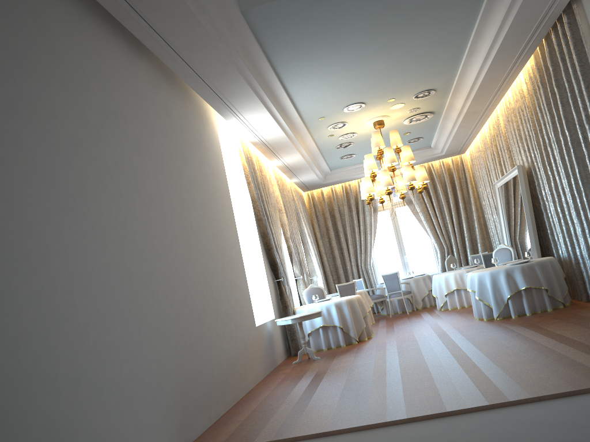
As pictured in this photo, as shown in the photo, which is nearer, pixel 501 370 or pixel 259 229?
pixel 501 370

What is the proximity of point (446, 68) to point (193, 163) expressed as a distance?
471 cm

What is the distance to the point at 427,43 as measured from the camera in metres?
7.52

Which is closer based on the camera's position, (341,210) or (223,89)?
(223,89)

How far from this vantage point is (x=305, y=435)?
4.32 metres

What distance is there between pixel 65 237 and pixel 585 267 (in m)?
7.95

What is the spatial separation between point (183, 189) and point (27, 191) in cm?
287

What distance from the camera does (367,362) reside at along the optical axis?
23.6ft

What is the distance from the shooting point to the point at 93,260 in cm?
392

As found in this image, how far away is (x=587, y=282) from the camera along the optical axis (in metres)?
8.34

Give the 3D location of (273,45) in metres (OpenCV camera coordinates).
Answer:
(-0.27, -2.26, 6.59)

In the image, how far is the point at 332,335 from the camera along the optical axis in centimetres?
939

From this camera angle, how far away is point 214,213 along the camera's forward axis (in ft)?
23.5

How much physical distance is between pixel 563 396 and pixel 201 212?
14.8ft

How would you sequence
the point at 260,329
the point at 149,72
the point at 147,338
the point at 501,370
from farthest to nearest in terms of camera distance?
the point at 260,329, the point at 149,72, the point at 501,370, the point at 147,338

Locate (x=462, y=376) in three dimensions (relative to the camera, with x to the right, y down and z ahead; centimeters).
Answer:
(170, 159, 520)

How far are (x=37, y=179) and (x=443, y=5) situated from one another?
531cm

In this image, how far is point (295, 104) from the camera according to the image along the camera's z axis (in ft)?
29.1

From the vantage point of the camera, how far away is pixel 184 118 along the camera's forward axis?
685 centimetres

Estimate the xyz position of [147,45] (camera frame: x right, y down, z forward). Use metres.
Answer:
(-1.57, -1.87, 5.44)

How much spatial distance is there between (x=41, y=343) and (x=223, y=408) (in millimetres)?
3115

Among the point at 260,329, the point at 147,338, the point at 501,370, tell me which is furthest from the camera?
the point at 260,329

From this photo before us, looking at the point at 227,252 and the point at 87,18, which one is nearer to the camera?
the point at 87,18
